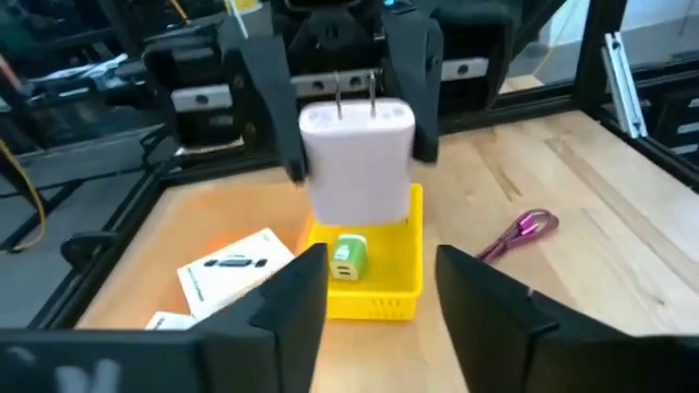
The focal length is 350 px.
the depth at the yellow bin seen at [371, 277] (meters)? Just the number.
0.370
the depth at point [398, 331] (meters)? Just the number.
0.318
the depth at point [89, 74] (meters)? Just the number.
1.720
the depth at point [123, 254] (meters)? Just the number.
0.479
